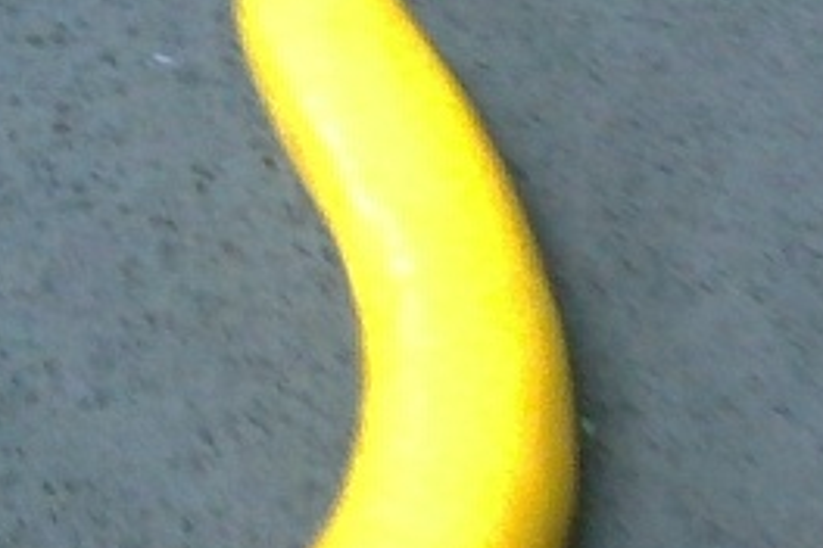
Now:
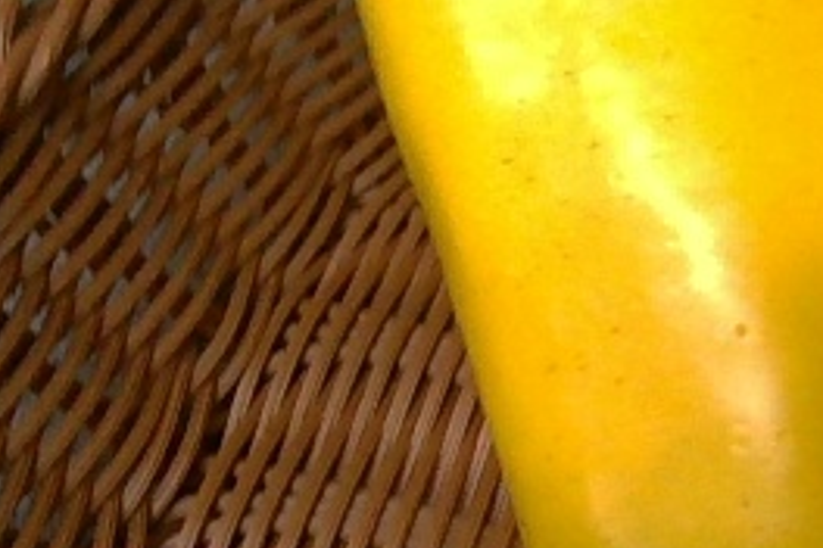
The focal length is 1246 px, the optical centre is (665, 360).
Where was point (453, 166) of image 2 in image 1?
moved
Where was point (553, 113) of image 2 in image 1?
moved
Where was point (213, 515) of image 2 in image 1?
out of view
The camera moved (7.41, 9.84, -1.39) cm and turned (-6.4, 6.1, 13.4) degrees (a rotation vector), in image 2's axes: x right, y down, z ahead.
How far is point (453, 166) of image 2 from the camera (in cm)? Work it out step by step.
Match in image 1: it moved, so can't triangulate
Depth by eye ≈ 7.8 cm
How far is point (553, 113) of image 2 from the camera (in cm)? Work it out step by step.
Match in image 1: it moved, so can't triangulate
Depth by eye ≈ 7.5 cm
